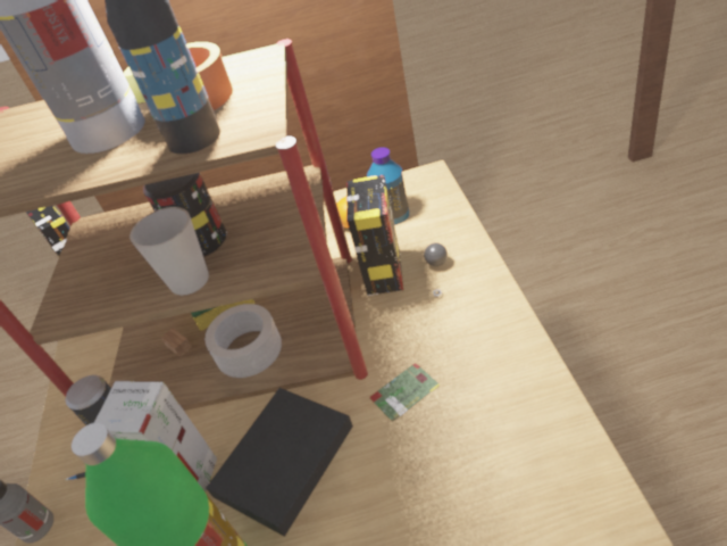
- camera-nearest of the ball located at (435, 254) and the cup located at (173, 254): The cup
- lens-to-spot at (109, 130) distance: 67.5 cm
- the spot at (327, 395) camera depth: 87.6 cm
- the spot at (562, 168) distance to camera: 256.5 cm
- z offset the box located at (374, 234) from the spot at (235, 296): 15.1 cm
- deeper of the spot at (116, 137) and the card located at (403, 391): The card located at (403, 391)
